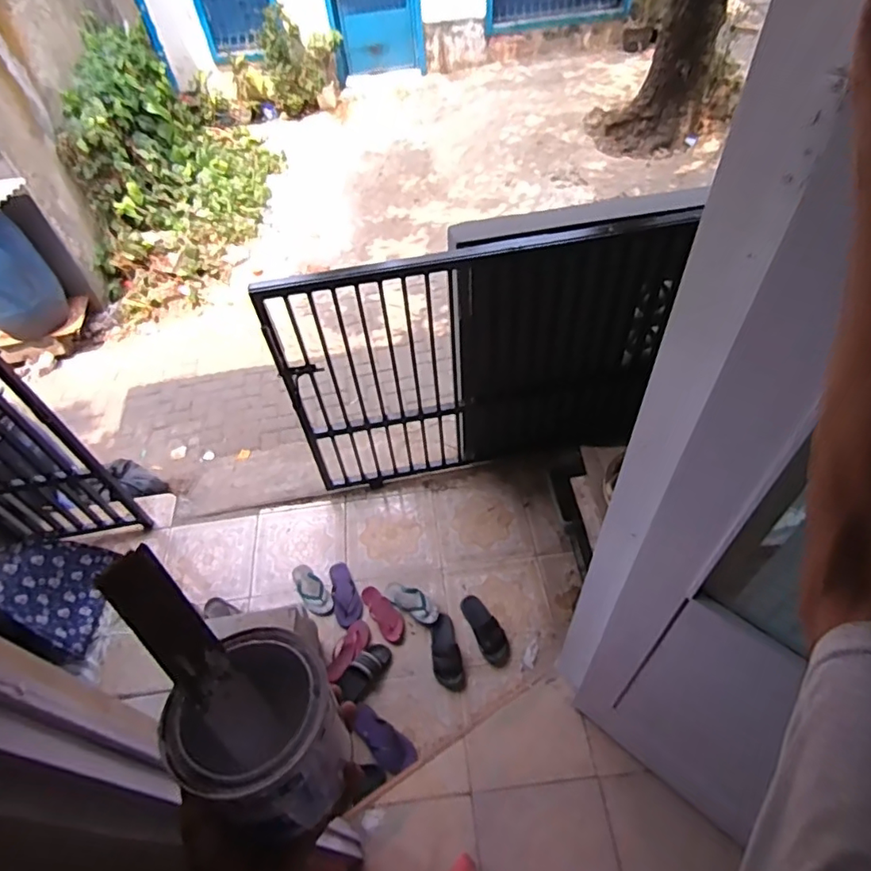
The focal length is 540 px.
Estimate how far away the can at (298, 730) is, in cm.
38.2
